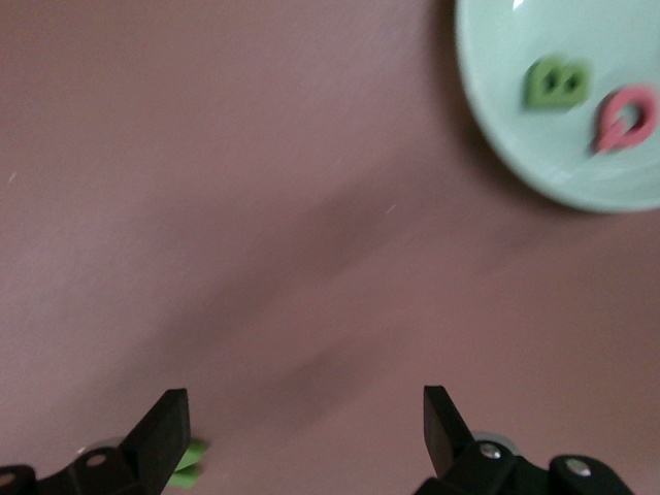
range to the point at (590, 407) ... 0.276 meters.
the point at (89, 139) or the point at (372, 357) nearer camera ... The point at (89, 139).
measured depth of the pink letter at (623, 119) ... 0.219 meters.
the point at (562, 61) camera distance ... 0.212 meters.
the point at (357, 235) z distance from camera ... 0.233 meters.
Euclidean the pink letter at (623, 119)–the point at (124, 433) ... 0.356 meters.
